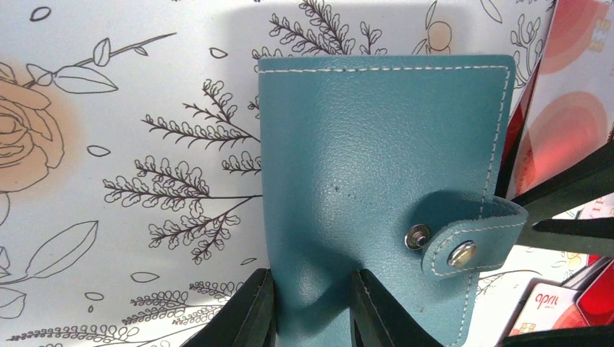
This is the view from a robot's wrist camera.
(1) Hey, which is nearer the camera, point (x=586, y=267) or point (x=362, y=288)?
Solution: Point (x=362, y=288)
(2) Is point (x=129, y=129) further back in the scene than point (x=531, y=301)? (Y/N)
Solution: N
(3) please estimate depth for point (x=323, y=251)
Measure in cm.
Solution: 8.3 cm
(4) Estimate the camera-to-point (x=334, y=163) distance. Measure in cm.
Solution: 7.6 cm
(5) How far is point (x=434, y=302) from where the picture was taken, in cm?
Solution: 10.5 cm
